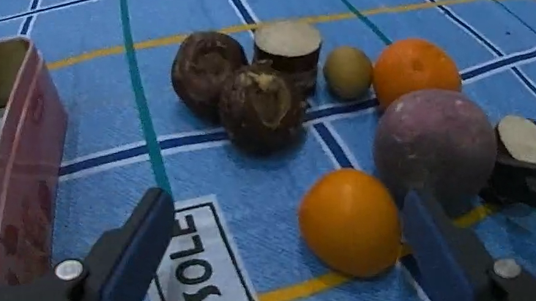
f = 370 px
Question: With view-space z negative in front of the camera, would the orange located at 348,214 or the yellowish fruit located at 348,71 have a z of smaller magnitude? Answer the yellowish fruit located at 348,71 or the orange located at 348,214.
Answer: the orange

Question: In 'the orange located at 348,214 is ___ the camera than the yellowish fruit located at 348,71', which phrase, closer to or farther from, would make the sentence wrong?
Answer: farther from

